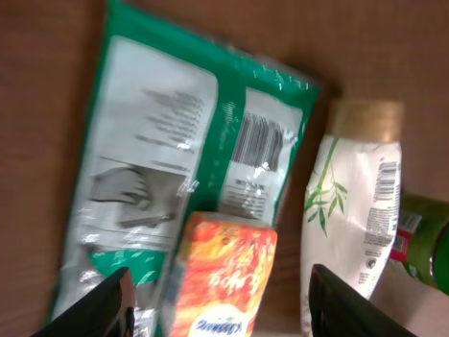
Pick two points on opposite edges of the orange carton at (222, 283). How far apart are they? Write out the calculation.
Physical size ≈ 5.8 cm
Edge pixels: (172, 269), (261, 294)
Size in pixels = √((261 - 172)² + (294 - 269)²) = 92 px
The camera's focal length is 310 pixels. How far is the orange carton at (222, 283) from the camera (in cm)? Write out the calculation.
Depth = focal length × physical size / size in pixels = 310 × 5.8 / 92 = 19.5 cm
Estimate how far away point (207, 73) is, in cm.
18.2
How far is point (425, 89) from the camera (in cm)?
27.8
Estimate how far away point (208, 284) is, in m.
0.179
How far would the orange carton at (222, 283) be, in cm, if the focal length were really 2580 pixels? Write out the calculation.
Depth = focal length × physical size / size in pixels = 2580 × 5.8 / 92 = 162.7 cm
